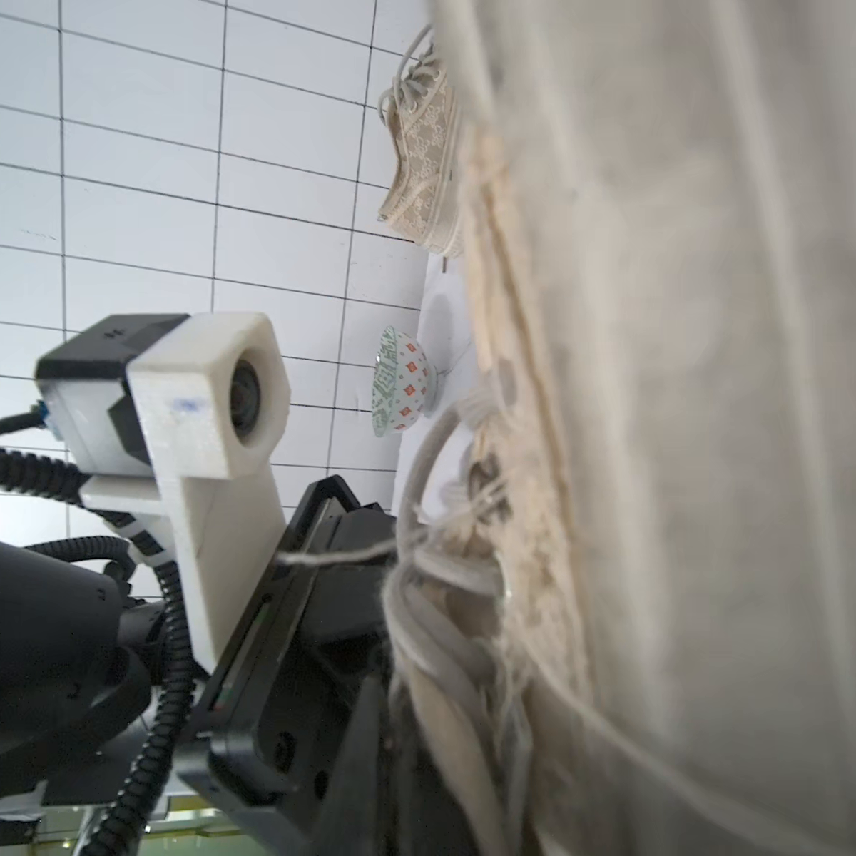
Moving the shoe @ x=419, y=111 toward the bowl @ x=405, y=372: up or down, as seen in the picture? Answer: down
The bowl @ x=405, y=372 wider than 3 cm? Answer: yes
